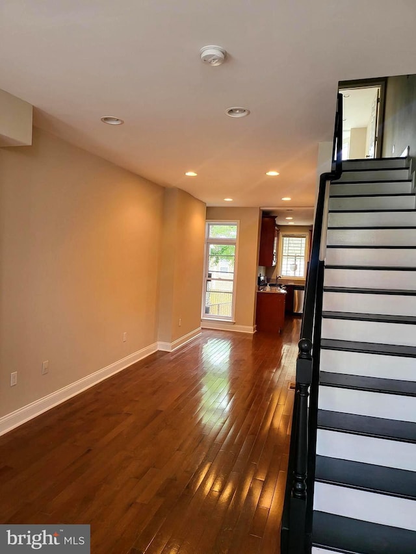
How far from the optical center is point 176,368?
15.6 ft

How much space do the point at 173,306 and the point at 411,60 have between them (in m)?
4.38

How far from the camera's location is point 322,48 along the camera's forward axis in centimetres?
175

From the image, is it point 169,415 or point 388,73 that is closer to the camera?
point 388,73

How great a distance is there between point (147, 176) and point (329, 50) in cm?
333

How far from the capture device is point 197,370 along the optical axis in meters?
4.73

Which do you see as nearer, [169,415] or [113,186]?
[169,415]

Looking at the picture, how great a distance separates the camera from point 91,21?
163 centimetres

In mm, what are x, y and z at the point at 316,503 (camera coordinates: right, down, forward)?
(558, 1160, 1799)

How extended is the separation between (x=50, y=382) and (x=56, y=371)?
124mm

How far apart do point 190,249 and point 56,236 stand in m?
3.08

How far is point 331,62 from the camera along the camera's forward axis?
187 centimetres

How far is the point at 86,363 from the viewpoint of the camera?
3.92 metres

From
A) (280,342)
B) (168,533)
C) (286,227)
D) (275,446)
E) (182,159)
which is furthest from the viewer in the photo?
(286,227)

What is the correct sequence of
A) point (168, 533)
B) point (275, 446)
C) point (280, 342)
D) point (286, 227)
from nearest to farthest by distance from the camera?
point (168, 533) < point (275, 446) < point (280, 342) < point (286, 227)

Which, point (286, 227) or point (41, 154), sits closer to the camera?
point (41, 154)

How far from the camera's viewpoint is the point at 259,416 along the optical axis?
3.42 m

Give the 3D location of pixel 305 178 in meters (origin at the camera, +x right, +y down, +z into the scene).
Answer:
(1.25, -1.26, 4.50)

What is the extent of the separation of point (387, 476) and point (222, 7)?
239 cm

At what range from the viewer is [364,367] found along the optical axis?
7.71 ft

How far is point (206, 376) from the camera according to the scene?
452cm

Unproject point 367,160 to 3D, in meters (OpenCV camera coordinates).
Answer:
(2.01, -1.47, 4.42)

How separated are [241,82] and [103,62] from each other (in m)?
0.81
